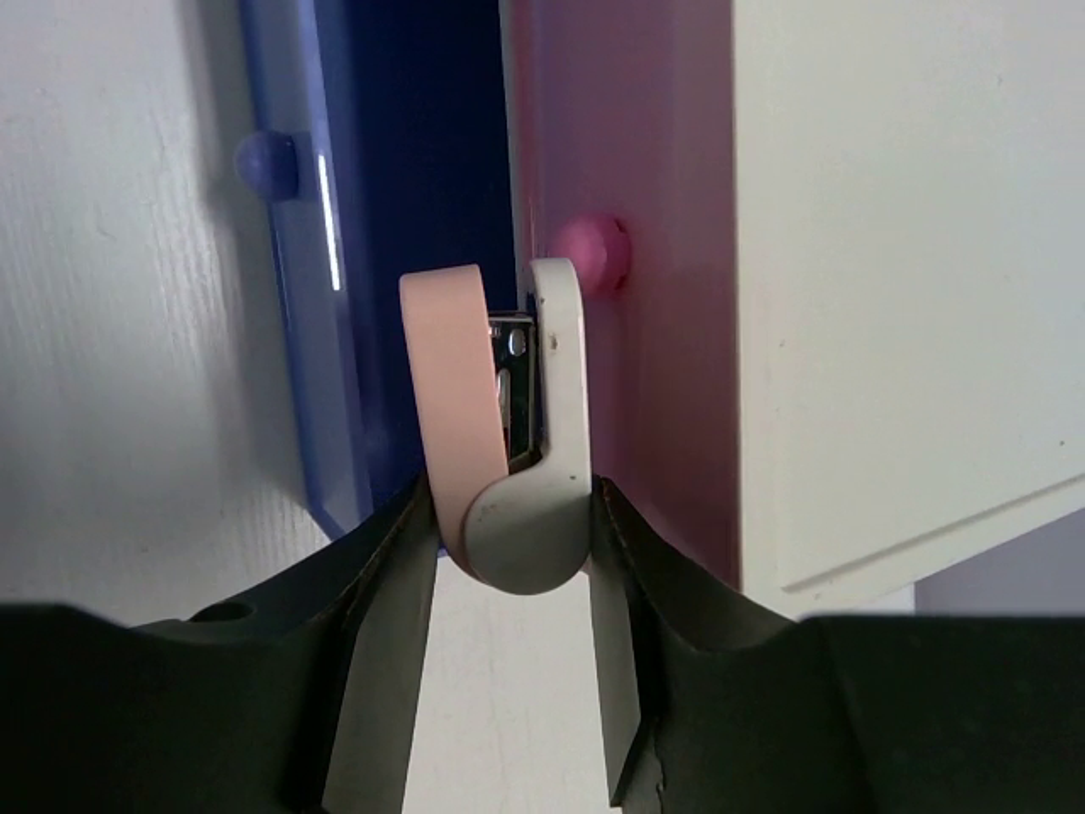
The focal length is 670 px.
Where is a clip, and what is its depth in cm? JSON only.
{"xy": [514, 526], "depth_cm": 13.1}
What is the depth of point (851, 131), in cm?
12.4
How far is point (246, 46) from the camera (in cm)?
20.9
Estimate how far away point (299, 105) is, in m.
0.163
